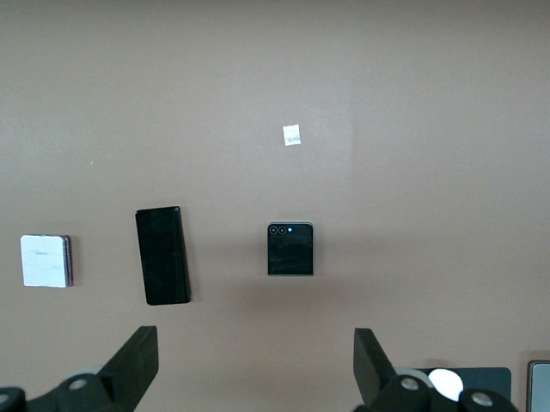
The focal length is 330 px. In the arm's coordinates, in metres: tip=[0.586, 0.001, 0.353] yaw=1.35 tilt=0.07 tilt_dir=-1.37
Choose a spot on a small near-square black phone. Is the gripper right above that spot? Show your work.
Small near-square black phone: at (289, 238)
Going straight down, the gripper lands at: (287, 222)
Error right in the picture ≈ 0.003 m
Error up in the picture ≈ -0.025 m
Picture right, in the arm's axes = (cos(yaw), sin(yaw)) = (cos(1.35), sin(1.35)) = (0.219, 0.976)
Picture up, in the arm's axes = (-sin(yaw), cos(yaw)) = (-0.976, 0.219)
Move = error right * picture right + error up * picture up = 0.003 * (0.219, 0.976) + (-0.025) * (-0.976, 0.219) = (0.025, -0.003) m
New position = tip + move = (0.586, 0.001) + (0.025, -0.003) = (0.611, -0.002) m
Length of the move = sqrt(0.025^2 + (-0.003)^2) = 0.025 m
Lined up (within 0.02 m)? 0.025 >= 0.02, so no
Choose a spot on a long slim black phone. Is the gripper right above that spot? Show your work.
Long slim black phone: at (159, 225)
Going straight down, the gripper lands at: (287, 222)
Error right in the picture ≈ -0.202 m
Error up in the picture ≈ -0.003 m
Picture right, in the arm's axes = (cos(yaw), sin(yaw)) = (cos(1.35), sin(1.35)) = (0.219, 0.976)
Picture up, in the arm's axes = (-sin(yaw), cos(yaw)) = (-0.976, 0.219)
Move = error right * picture right + error up * picture up = -0.202 * (0.219, 0.976) + (-0.003) * (-0.976, 0.219) = (-0.041, -0.198) m
New position = tip + move = (0.586, 0.001) + (-0.041, -0.198) = (0.545, -0.197) m
Length of the move = sqrt((-0.041)^2 + (-0.198)^2) = 0.202 m
Lined up (within 0.02 m)? 0.202 >= 0.02, so no
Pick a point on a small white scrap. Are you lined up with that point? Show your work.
Small white scrap: at (290, 132)
Going straight down, the gripper lands at: (287, 222)
Error right in the picture ≈ 0.007 m
Error up in the picture ≈ 0.137 m
Picture right, in the arm's axes = (cos(yaw), sin(yaw)) = (cos(1.35), sin(1.35)) = (0.219, 0.976)
Picture up, in the arm's axes = (-sin(yaw), cos(yaw)) = (-0.976, 0.219)
Move = error right * picture right + error up * picture up = 0.007 * (0.219, 0.976) + 0.137 * (-0.976, 0.219) = (-0.132, 0.037) m
New position = tip + move = (0.586, 0.001) + (-0.132, 0.037) = (0.454, 0.038) m
Length of the move = sqrt((-0.132)^2 + 0.037^2) = 0.137 m
Lined up (within 0.02 m)? 0.137 >= 0.02, so no
